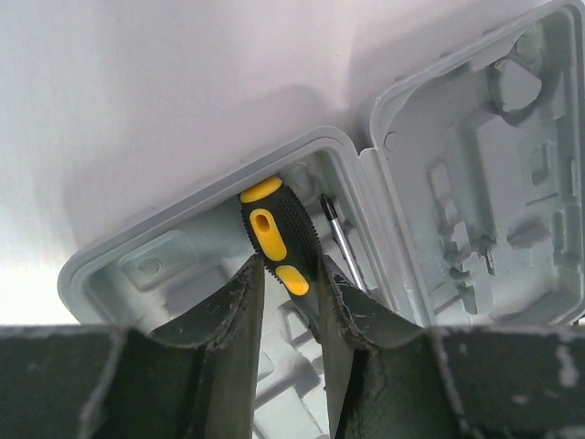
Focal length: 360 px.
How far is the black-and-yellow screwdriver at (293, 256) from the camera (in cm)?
14.8
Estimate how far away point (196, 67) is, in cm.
13.4
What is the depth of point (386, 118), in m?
0.146
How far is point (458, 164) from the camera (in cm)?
18.6
